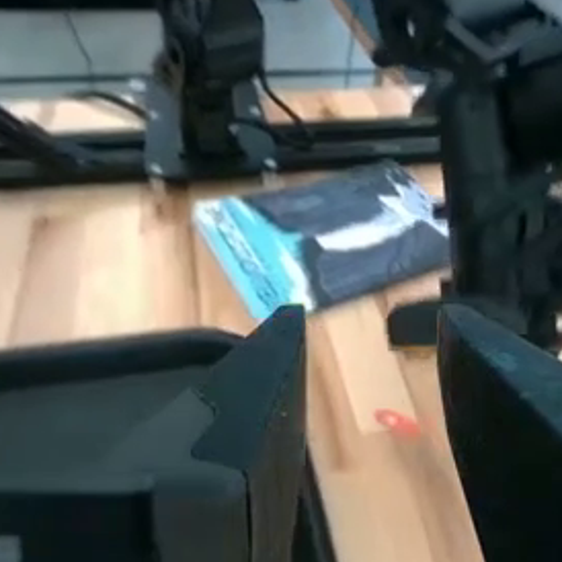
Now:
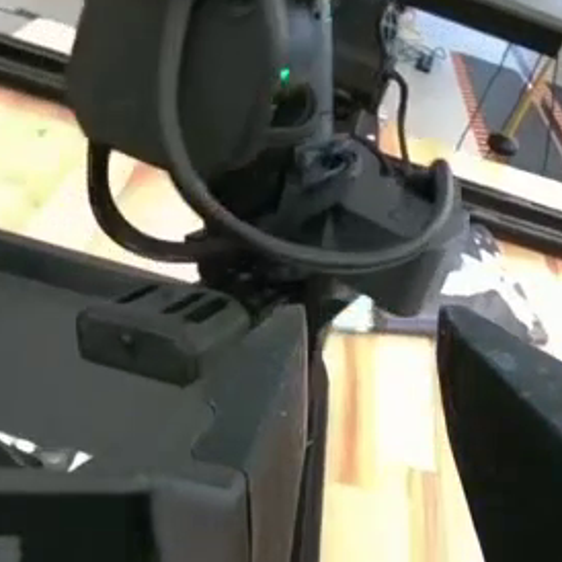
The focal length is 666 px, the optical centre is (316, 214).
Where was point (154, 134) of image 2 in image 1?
moved
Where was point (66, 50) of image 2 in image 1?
out of view
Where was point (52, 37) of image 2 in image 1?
out of view
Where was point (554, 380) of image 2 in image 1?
on the gripper
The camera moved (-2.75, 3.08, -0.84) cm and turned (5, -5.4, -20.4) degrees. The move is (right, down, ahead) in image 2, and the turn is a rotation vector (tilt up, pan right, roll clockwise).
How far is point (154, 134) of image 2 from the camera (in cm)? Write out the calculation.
Same point in image 1: it moved, so can't triangulate
Depth ≈ 19.7 cm
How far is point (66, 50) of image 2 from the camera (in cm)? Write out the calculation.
Same point in image 1: out of view, so can't triangulate
Depth ≈ 71.0 cm
